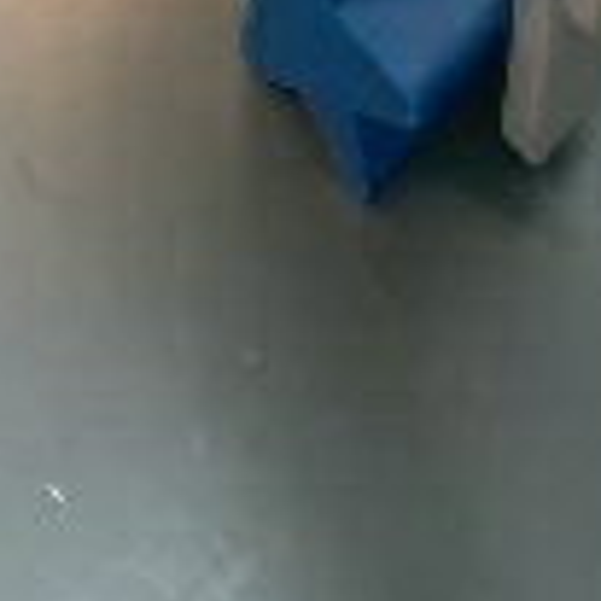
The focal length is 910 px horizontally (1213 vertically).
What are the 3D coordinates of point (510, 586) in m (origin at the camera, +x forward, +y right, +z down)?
(0.120, 0.027, 0.028)

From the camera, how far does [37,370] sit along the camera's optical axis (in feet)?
0.433

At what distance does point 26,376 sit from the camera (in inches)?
5.18

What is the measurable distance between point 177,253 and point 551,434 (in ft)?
0.188

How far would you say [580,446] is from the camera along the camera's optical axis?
0.412ft

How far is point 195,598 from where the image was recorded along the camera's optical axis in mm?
121

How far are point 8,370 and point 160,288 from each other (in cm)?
2.2

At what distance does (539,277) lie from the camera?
5.30 inches

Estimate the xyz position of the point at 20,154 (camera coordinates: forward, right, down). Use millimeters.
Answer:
(144, -43, -17)

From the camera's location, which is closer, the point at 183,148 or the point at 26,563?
the point at 26,563

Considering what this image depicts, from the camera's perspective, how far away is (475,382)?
0.129 metres

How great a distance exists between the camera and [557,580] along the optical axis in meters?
0.120

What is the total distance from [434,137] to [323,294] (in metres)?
0.027

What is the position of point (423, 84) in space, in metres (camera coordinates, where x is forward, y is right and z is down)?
(0.123, 0.017, -0.022)

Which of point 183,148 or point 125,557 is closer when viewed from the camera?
point 125,557

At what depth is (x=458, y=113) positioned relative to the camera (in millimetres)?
145

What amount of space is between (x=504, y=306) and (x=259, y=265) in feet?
0.120

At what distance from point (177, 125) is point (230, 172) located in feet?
0.036

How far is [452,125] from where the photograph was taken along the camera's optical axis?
5.67 inches
